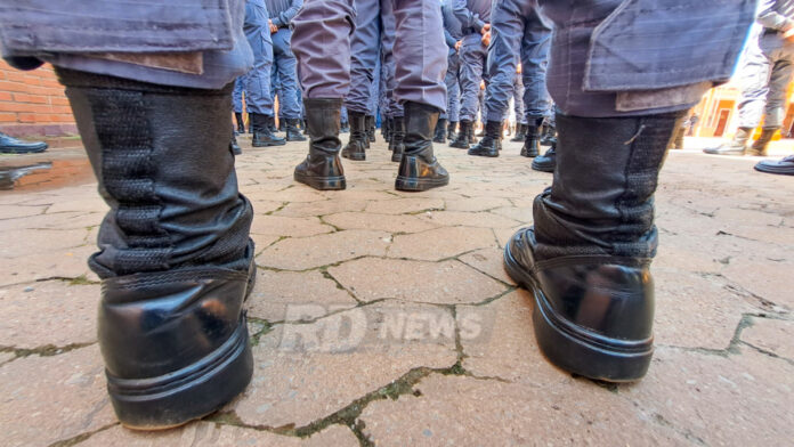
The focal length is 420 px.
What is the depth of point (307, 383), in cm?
32.6
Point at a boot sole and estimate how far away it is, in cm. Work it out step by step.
Location: (580, 339)
Endpoints: (504, 268), (637, 380)
Span in the image = sqrt((637 - 504)^2 + (380 - 268)^2) = 174 px
Physical span: about 13.7 cm
Depth = focal length * physical span / span in the image = 420 * 13.7 / 174 = 33.1 cm
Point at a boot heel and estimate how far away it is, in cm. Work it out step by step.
Location: (185, 388)
Endpoints: (119, 416), (252, 358)
Span in the image = sqrt((252 - 119)^2 + (416 - 358)^2) = 145 px
Physical span: about 9.8 cm
Depth = focal length * physical span / span in the image = 420 * 9.8 / 145 = 28.4 cm
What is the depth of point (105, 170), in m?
0.274
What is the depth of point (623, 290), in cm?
33.4
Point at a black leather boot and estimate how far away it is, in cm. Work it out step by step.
Location: (165, 246)
Endpoints: (148, 86), (186, 421)
Span in the image = sqrt((186 - 148)^2 + (421 - 86)^2) = 337 px
Physical span: about 22.9 cm
Depth = focal length * physical span / span in the image = 420 * 22.9 / 337 = 28.5 cm
